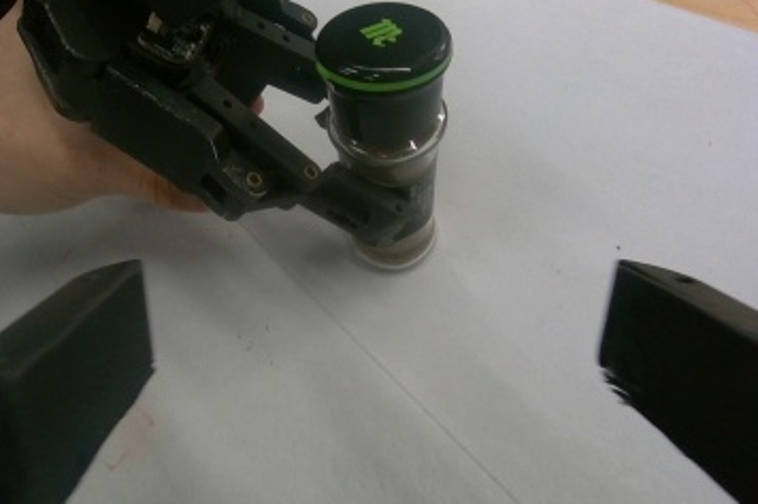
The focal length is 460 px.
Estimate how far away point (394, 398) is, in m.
0.184
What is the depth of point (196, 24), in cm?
13.5
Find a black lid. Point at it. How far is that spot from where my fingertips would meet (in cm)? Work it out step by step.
Where the fingertips would meet: pixel (368, 275), depth ~ 11.2 cm
Black lid: pixel (384, 43), depth ~ 13.3 cm
Forward = object depth - fingertip depth = 13.3 - 11.2 = 2.1 cm
Right of the fingertips ~ 0.6 cm
Down from the fingertips ~ -6.6 cm
Straight-line distance = sqrt(forward**2 + right**2 + down**2) = sqrt(2.1**2 + 0.6**2 + (-6.6)**2) = 7.0 cm
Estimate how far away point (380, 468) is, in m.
0.171
